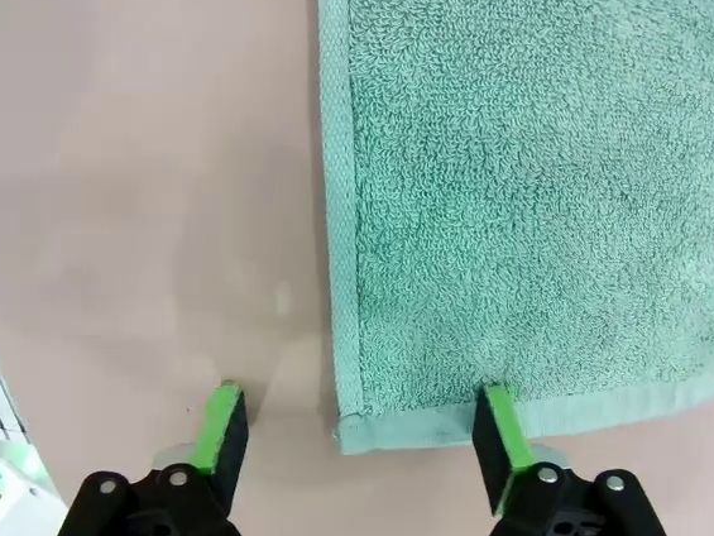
<question>Please determine how far apart the spot at pixel [661, 121] and the spot at pixel [324, 8] are. Answer in m.</question>
<answer>0.105 m</answer>
<question>Give me the range from the camera to the spot at pixel [659, 127]. Answer in m.</question>
<answer>0.115 m</answer>
<question>Please give distance of the spot at pixel [123, 152] from the spot at pixel [645, 350]. Answer in m.</question>
<answer>0.185 m</answer>
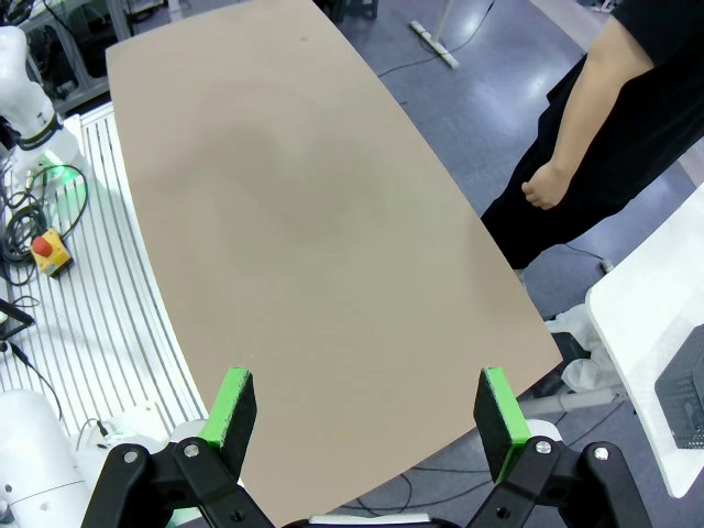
<question>Please determine how far apart the spot at pixel [601, 287] and the spot at pixel [461, 42] are. Answer in m.</question>
<answer>2.291 m</answer>
<question>Give me the range from the camera to the spot at pixel [319, 188]. Answer in m.</question>
<answer>0.731 m</answer>
<question>Please give distance of the spot at pixel [319, 188] from the spot at pixel [75, 375]. Answer in m.</question>
<answer>0.635 m</answer>
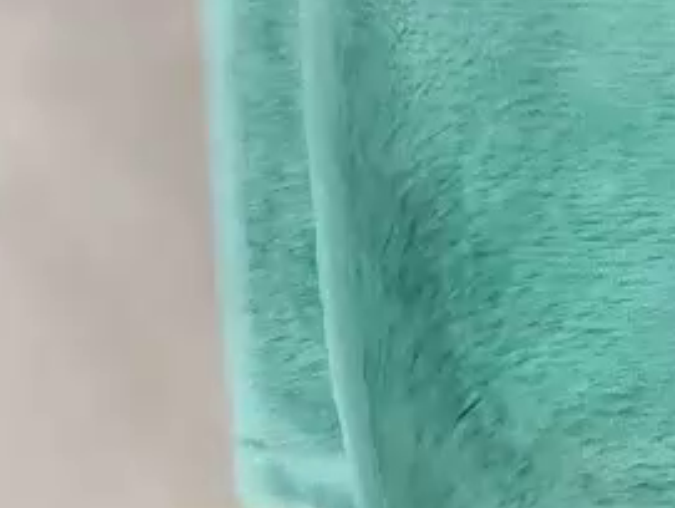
<question>Please determine how far apart the spot at pixel [205, 260] and the spot at pixel [337, 6] are. Answer in m.</question>
<answer>0.058 m</answer>
<question>Give me the range from the camera to the spot at pixel [230, 65]. Answer in m.</question>
<answer>0.170 m</answer>
<question>Please give distance of the spot at pixel [212, 68] from the spot at pixel [442, 300]. Answer in m.</question>
<answer>0.063 m</answer>
